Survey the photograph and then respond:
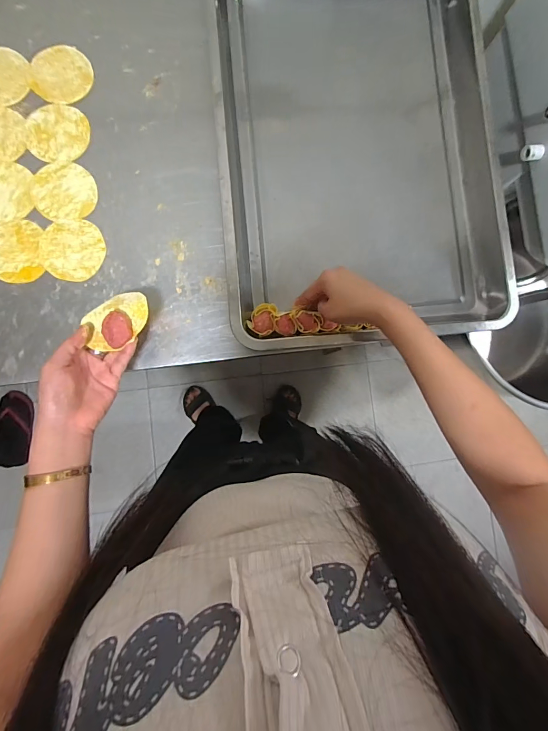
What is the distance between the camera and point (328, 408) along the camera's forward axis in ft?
4.224

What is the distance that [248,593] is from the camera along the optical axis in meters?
0.176

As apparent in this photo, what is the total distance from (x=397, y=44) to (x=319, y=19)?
0.414ft

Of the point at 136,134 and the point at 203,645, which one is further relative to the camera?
the point at 136,134

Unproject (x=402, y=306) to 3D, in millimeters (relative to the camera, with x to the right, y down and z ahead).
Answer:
(134, -64, 357)

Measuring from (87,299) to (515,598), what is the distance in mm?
517

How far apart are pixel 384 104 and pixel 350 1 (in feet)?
0.595

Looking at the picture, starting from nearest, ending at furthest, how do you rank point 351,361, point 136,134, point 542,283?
1. point 136,134
2. point 542,283
3. point 351,361

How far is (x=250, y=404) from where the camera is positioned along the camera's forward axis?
1.315 meters

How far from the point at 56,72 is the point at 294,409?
1030 millimetres

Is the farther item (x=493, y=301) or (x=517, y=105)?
(x=517, y=105)

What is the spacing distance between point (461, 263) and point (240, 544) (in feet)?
1.618

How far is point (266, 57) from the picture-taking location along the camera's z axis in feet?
1.616

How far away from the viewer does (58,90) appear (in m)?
0.473

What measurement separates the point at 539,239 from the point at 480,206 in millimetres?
179

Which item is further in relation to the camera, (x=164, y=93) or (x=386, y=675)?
(x=164, y=93)

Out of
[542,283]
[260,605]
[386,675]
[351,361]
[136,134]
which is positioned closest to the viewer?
[386,675]

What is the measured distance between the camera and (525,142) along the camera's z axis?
0.552m

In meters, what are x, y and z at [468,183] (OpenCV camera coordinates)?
(0.291, -0.276, 0.495)

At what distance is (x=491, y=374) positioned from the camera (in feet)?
2.356

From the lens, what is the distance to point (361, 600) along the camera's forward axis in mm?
172

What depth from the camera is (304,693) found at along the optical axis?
14.7 centimetres

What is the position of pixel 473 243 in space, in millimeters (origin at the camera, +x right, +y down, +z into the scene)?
(296, -184, 496)
